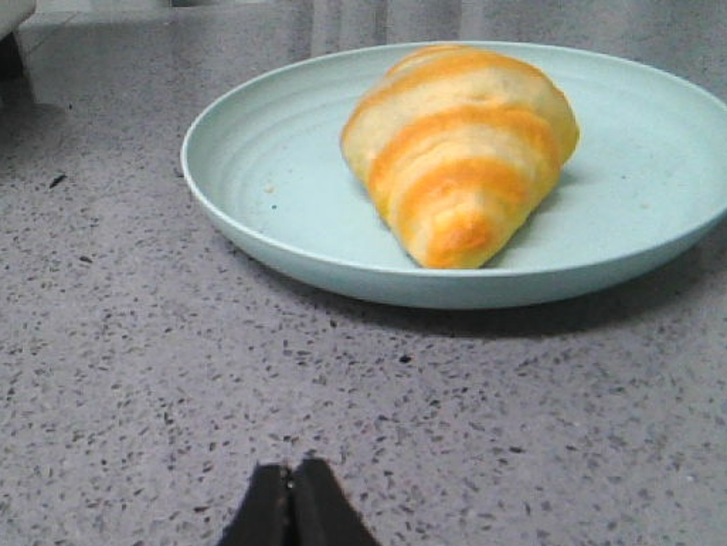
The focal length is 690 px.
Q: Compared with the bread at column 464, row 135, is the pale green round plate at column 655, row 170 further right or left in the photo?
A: Right.
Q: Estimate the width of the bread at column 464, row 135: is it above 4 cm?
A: Yes.
